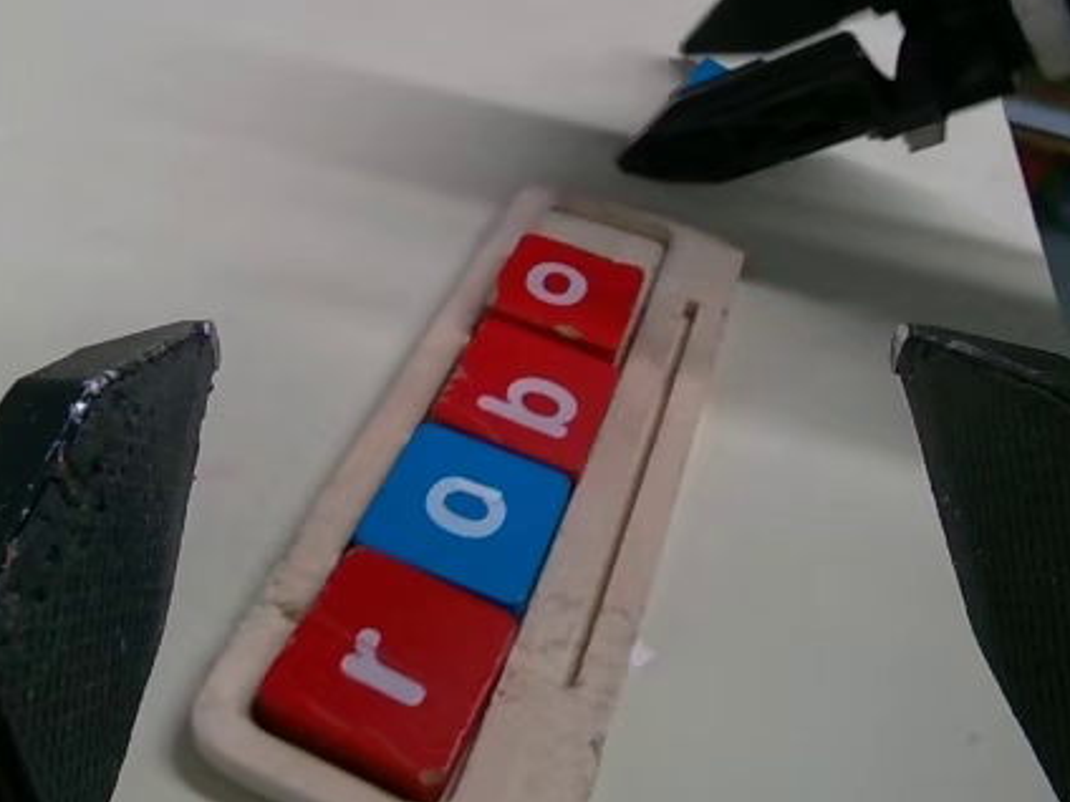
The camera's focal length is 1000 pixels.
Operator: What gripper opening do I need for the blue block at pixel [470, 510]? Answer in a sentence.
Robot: The real-world width of the blue block at pixel [470, 510] is close to 1.2 inches.
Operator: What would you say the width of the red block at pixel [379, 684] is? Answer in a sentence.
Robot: The red block at pixel [379, 684] is approximately 1.2 inches in width.
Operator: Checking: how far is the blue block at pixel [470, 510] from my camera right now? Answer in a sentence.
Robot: The blue block at pixel [470, 510] has a depth from the camera of 6.9 inches.
